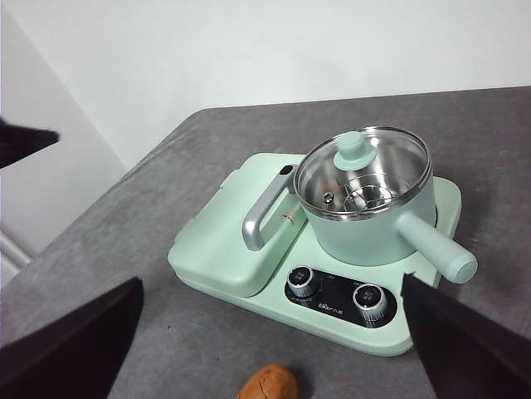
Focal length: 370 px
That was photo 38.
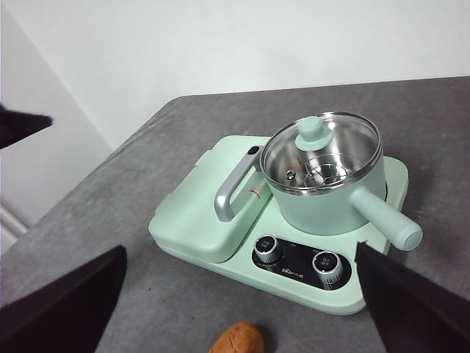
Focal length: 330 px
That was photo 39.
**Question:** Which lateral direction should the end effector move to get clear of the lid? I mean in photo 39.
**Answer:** left

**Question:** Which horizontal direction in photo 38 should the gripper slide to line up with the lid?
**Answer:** right

